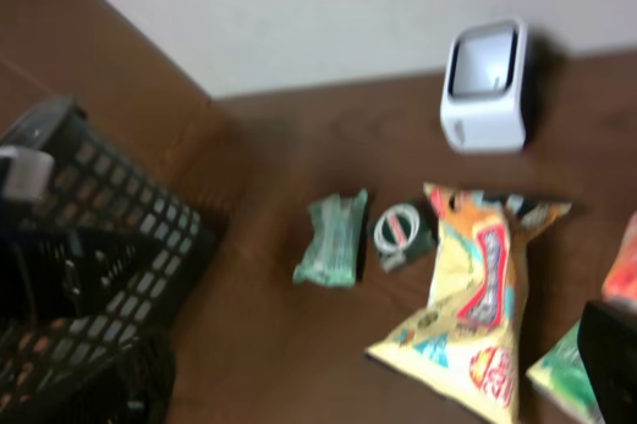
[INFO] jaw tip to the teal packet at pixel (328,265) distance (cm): 36
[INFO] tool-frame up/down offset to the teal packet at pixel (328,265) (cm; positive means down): 18
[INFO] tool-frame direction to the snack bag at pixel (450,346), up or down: down
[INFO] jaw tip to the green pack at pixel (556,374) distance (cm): 24
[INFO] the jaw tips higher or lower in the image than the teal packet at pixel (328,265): lower
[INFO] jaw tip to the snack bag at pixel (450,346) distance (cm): 22
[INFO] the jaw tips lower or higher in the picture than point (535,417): higher
